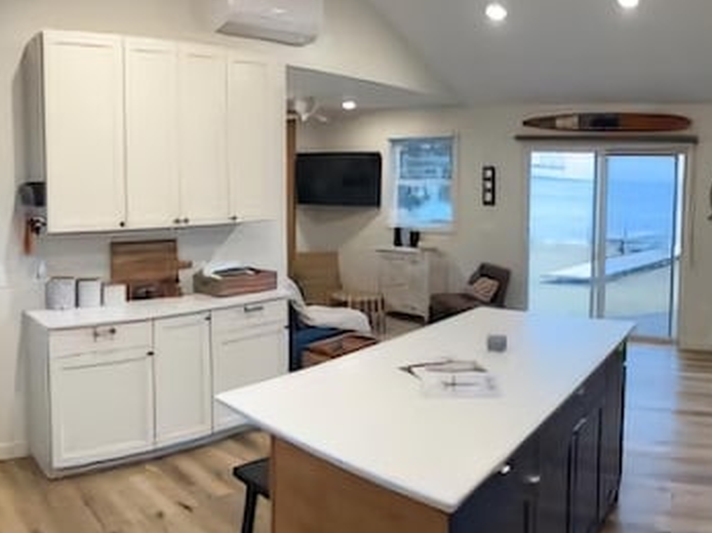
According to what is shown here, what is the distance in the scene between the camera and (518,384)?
286 centimetres

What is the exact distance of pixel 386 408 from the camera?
2544mm

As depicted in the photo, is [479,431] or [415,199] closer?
[479,431]

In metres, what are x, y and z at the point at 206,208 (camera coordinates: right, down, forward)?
(-0.90, -0.35, 4.97)

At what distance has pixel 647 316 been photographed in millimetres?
8209

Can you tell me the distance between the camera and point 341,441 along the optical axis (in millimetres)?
2234

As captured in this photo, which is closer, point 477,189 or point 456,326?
point 456,326

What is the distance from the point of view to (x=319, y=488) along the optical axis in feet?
7.55

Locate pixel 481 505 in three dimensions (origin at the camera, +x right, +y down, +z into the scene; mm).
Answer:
(323, 617, 2125)

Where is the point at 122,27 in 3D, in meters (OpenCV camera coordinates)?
(-1.36, -1.39, 4.83)

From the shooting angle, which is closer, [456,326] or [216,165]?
[456,326]

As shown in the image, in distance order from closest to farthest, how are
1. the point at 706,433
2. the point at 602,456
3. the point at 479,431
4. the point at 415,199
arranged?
the point at 479,431
the point at 602,456
the point at 706,433
the point at 415,199

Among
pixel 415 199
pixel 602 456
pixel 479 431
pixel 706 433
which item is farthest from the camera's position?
pixel 415 199

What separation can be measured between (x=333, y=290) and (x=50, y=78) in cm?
561

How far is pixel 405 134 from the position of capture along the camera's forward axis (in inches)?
358

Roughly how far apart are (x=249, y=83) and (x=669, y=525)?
342cm

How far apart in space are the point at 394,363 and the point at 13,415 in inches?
102

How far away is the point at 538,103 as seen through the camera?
818 cm

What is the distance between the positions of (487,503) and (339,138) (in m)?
7.91

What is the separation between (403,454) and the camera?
2.15 meters

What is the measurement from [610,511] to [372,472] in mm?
2329

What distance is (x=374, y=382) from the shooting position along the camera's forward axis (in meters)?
2.85

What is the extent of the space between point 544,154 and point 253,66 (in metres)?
4.07
